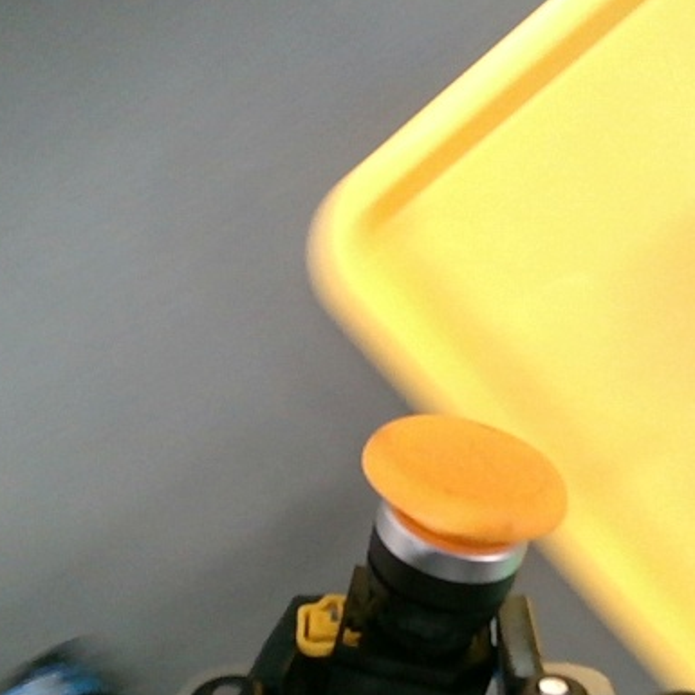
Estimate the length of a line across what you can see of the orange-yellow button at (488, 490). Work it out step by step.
Physical size ≈ 3.7 cm
Opposite edges: (363, 459), (563, 509)
Apparent size = √((563 − 363)² + (509 − 459)²) = 206 px
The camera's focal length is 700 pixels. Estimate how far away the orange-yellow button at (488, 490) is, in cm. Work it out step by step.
Distance from the camera = focal length × physical size ÷ apparent size = 700 × 3.7 ÷ 206 = 12.6 cm
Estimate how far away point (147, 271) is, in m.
0.31
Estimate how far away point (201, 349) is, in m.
0.33
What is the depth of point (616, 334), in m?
0.32
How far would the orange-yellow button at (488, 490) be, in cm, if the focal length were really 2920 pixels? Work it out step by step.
Distance from the camera = focal length × physical size ÷ apparent size = 2920 × 3.7 ÷ 206 = 52.4 cm
